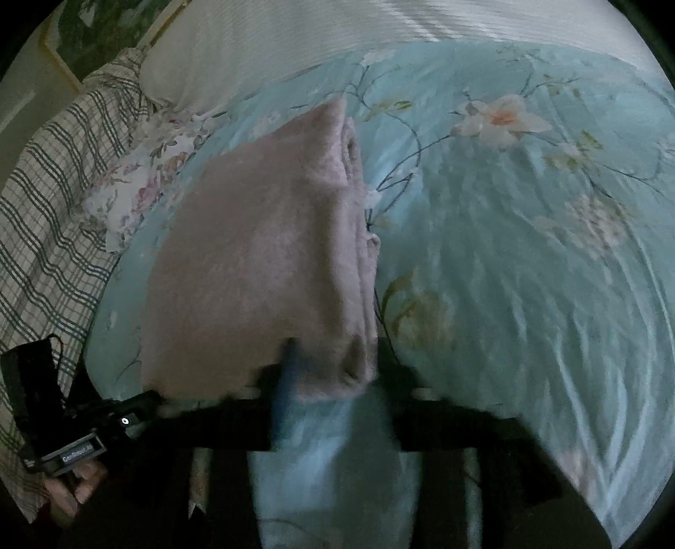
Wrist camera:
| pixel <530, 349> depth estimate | 9.4 cm |
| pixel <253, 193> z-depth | 20.3 cm |
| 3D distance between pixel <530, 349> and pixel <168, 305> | 24.3 cm |
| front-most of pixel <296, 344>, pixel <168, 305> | pixel <296, 344> |
